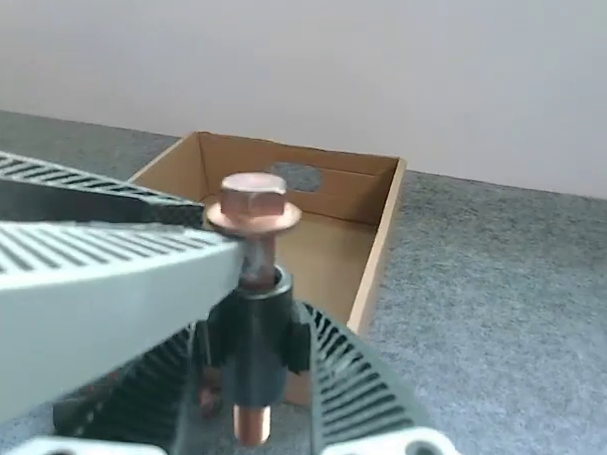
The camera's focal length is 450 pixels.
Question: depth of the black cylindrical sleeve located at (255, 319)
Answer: Approximately 109 mm.

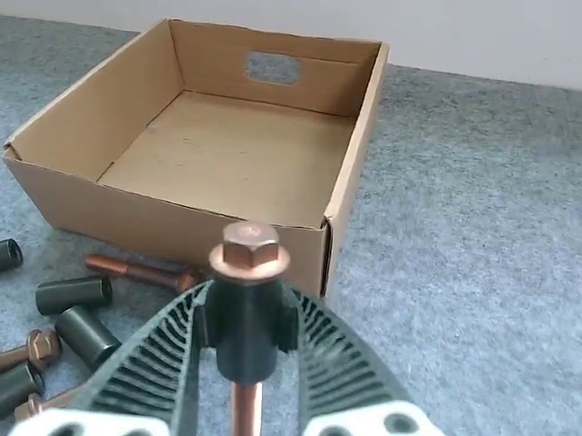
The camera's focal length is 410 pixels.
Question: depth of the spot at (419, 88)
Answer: Approximately 408 mm.

